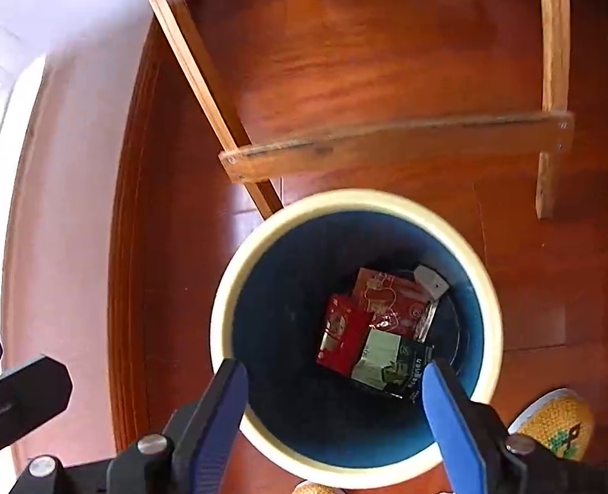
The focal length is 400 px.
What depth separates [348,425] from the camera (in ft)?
1.27

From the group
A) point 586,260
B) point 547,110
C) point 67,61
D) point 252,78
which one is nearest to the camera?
point 547,110

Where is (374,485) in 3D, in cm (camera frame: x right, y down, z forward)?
(5.2, 18.4, 26.1)

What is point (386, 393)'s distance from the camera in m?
0.47

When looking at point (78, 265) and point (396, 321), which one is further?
point (78, 265)

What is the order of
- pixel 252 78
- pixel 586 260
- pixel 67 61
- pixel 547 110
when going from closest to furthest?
1. pixel 547 110
2. pixel 586 260
3. pixel 67 61
4. pixel 252 78

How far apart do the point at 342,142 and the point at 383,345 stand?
0.818ft

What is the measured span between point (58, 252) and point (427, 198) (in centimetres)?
56.4

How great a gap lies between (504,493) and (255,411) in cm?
29.6

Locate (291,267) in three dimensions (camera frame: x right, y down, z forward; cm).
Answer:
(-1.2, 2.1, 39.6)

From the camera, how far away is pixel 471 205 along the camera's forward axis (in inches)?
20.14

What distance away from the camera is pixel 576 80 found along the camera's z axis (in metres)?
0.47

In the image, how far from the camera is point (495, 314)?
0.26 meters

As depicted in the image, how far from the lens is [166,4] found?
32.5 cm

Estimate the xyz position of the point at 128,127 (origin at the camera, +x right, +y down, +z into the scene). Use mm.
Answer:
(-358, -245, 719)

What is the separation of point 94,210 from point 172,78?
0.38 meters

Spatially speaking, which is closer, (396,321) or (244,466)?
(396,321)

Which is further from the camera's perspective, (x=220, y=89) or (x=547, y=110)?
(x=220, y=89)

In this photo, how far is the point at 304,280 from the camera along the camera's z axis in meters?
0.43

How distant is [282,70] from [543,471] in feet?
2.45

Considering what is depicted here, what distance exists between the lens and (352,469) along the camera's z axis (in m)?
0.28

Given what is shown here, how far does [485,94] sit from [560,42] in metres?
0.27

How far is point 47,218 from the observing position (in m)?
0.51
